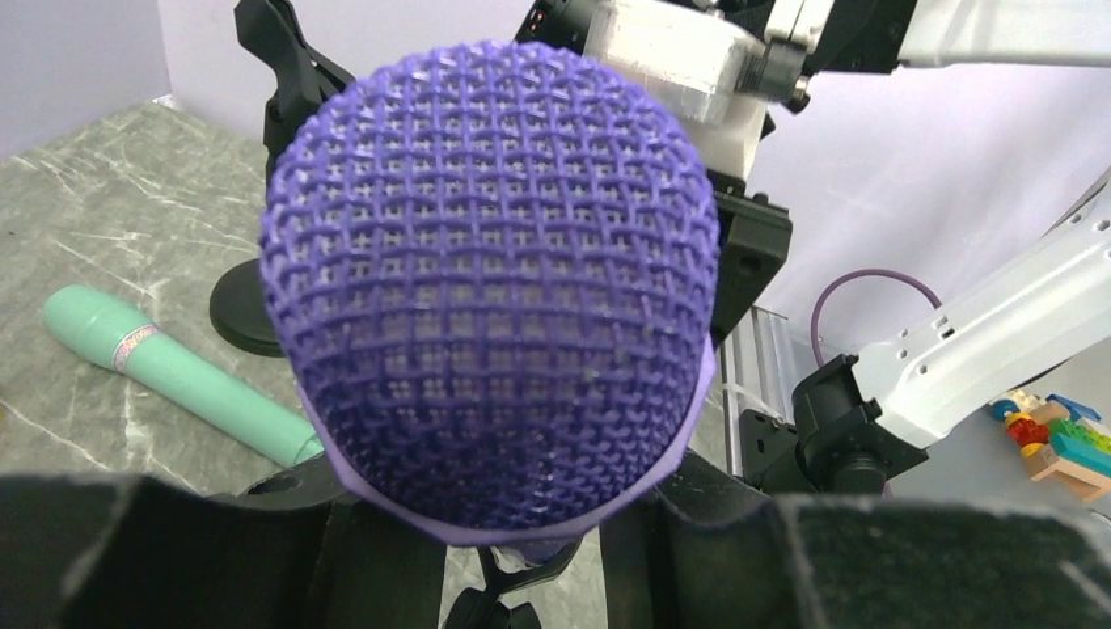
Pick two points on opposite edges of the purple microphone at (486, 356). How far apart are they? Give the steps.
Real size ~ 6.5 cm
Edges: (482, 546), (493, 43)
Apparent size = sqrt((493 - 482)**2 + (546 - 43)**2) = 503 px
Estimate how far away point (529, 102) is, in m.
0.067
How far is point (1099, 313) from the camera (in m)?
0.305
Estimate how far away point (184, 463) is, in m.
0.364
